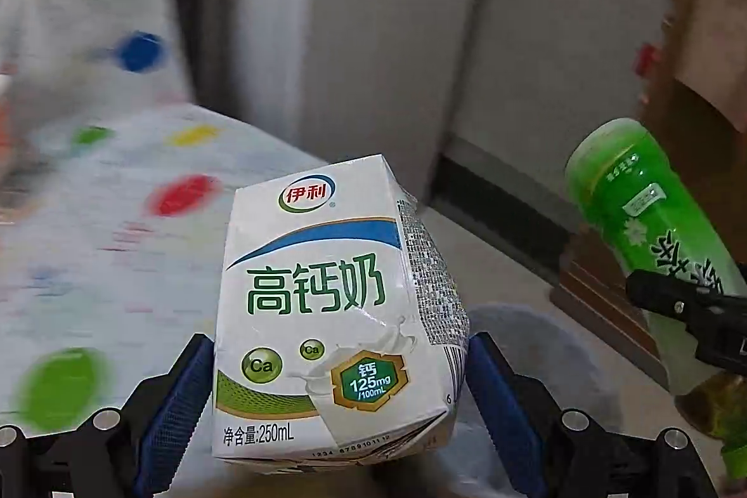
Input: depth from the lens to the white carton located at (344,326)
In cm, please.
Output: 10.8
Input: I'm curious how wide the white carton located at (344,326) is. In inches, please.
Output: 3.0
